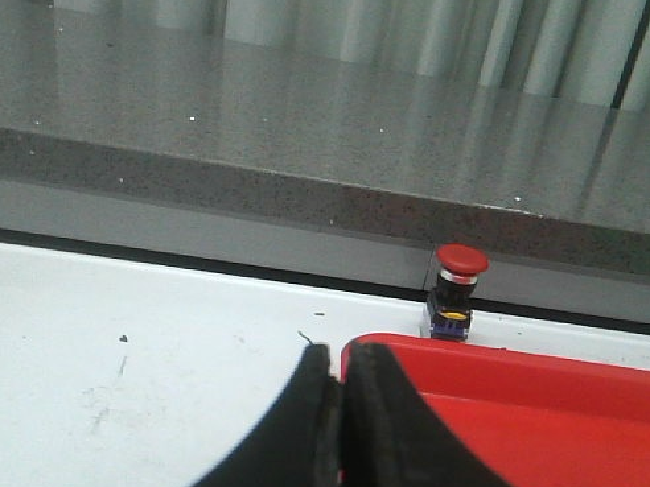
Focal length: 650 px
(1) Straight-line distance, the point at <513, 310> to the point at <60, 116> (m)?
Solution: 0.420
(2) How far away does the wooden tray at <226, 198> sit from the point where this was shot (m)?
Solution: No wooden tray visible
(3) Where in the image do you see a red tray, and how far from the camera (in m)?
Solution: <547, 445>, 0.403 m
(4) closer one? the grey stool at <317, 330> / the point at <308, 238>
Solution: Not in view
